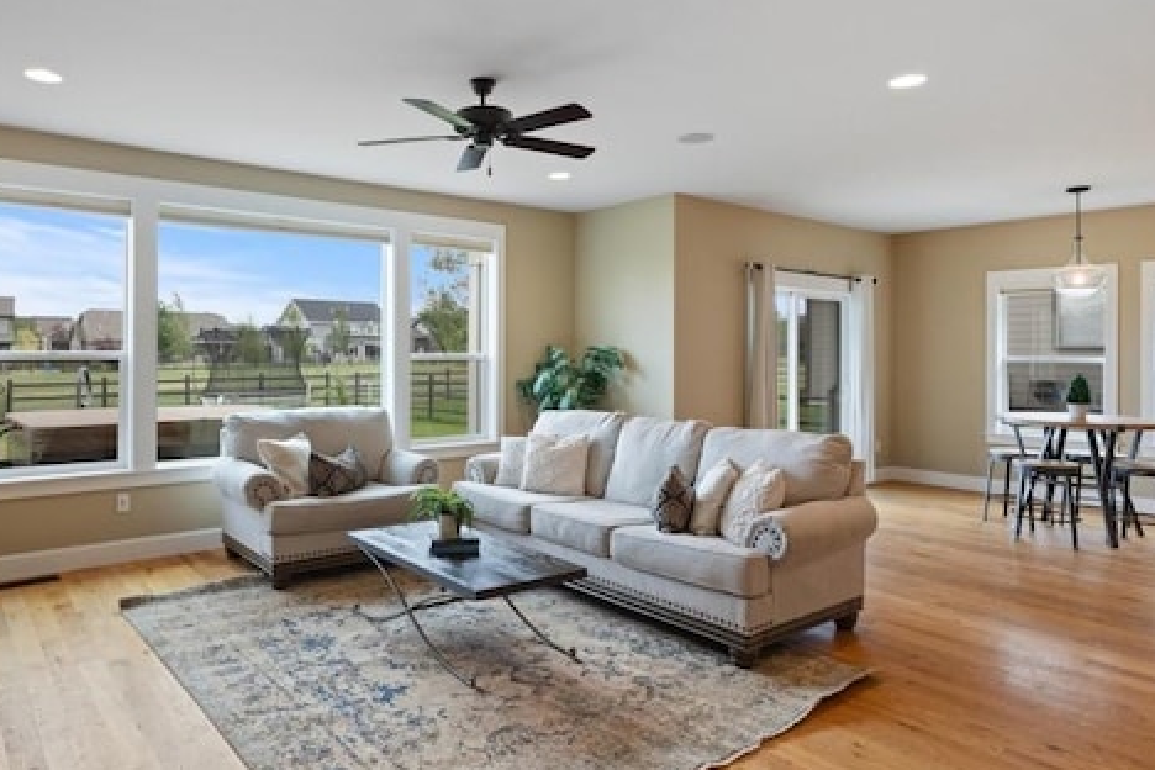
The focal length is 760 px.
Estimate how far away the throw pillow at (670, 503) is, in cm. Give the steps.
Edge pixels: (678, 465), (666, 532)
True span ~ 32.3 cm
Span in pixels = sqrt((678 - 666)**2 + (532 - 465)**2) = 68 px
Distance from the camera = focal length * true span / span in pixels = 760 * 32.3 / 68 = 361.0 cm
